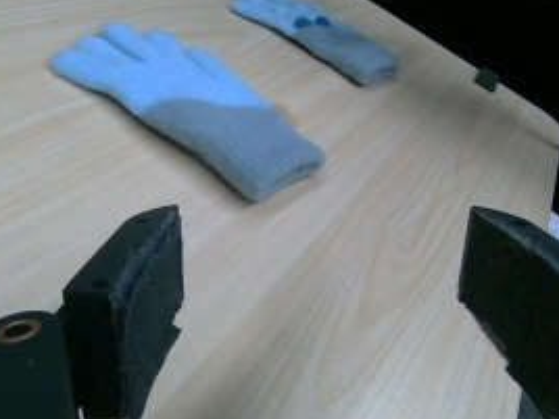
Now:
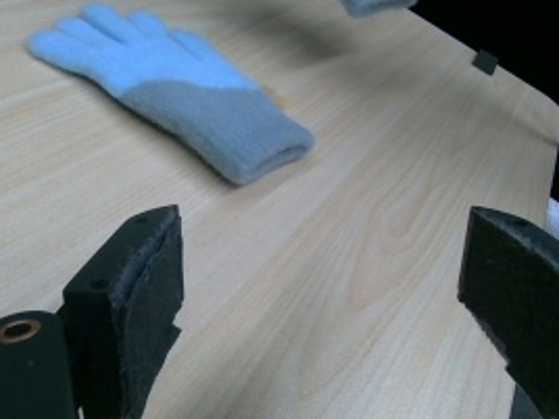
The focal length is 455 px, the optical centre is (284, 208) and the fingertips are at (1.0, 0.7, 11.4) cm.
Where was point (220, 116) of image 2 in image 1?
[237, 134]
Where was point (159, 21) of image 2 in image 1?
[175, 40]
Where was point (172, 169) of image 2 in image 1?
[190, 186]
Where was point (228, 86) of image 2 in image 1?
[243, 104]
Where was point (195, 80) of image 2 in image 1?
[211, 98]
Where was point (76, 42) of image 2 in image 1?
[97, 61]
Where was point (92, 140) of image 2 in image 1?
[115, 157]
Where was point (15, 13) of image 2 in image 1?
[39, 32]
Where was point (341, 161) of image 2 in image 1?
[350, 178]
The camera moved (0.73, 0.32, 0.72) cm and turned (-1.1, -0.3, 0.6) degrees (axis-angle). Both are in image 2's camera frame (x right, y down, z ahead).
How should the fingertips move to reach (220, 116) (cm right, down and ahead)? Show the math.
In image 1: (237, 134)
Lens distortion: small
Without the rotation = (237, 134) rotated by (1.1, 0.3, -0.6) degrees = (238, 126)
Parallax in x = 238 - 220 = 18 px
Pixels from centre = 238 - 284 = -46 px
Depth = (focal length * move right - pixels from centre * move ahead) / parallax = (455 * 0.73 - (-46) * 0.72) / 18 = (332.15 - (-33.12)) / 18 = 365.27 / 18 = 20.3 cm
Right of the camera = (x - centre x) * depth / focal length = (220 - 284) * 20.3 / 455 = -2.9 cm
Down from the camera = (y - centre y) * depth / focal length = (116 - 208) * 20.3 / 455 = -4.1 cm
From the fingertips = (right, down, depth) - fingertips = (-2.9, -4.1, 20.3) - (1.0, 0.7, 11.4) = (-3.9, -4.8, 8.9) cm
Between the fingers? no
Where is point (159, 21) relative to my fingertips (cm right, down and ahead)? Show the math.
In image 1: (175, 40)
Lens distortion: small
Without the rotation = (175, 40) rotated by (1.1, 0.3, -0.6) degrees = (175, 31)
Parallax in x = 175 - 159 = 16 px
Pixels from centre = 175 - 284 = -109 px
Depth = (focal length * move right - pixels from centre * move ahead) / parallax = (455 * 0.73 - (-109) * 0.72) / 16 = (332.15 - (-78.48)) / 16 = 410.63 / 16 = 25.7 cm
Right of the camera = (x - centre x) * depth / focal length = (159 - 284) * 25.7 / 455 = -7.1 cm
Down from the camera = (y - centre y) * depth / focal length = (21 - 208) * 25.7 / 455 = -10.6 cm
From the fingertips = (right, down, depth) - fingertips = (-7.1, -10.6, 25.7) - (1.0, 0.7, 11.4) = (-8.1, -11.3, 14.3) cm
Between the fingers? no
